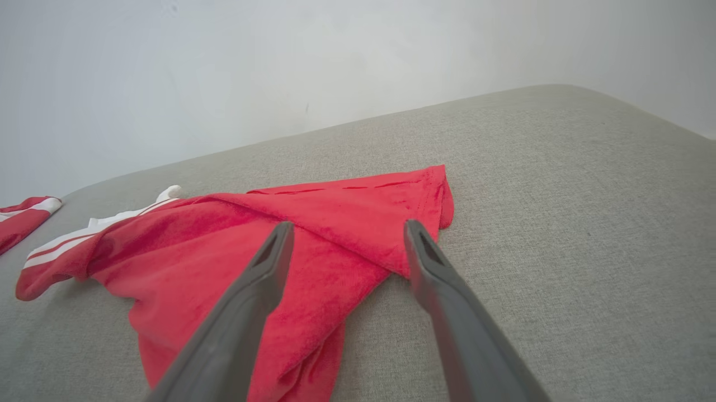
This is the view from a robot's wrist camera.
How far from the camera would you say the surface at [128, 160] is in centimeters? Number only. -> 69.9
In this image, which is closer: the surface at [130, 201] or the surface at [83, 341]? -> surface at [83, 341]
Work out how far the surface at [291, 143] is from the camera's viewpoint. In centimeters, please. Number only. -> 42.7
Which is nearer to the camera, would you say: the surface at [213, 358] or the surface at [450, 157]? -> surface at [213, 358]
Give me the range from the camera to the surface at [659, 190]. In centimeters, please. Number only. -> 20.6
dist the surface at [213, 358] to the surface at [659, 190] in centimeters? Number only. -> 31.3
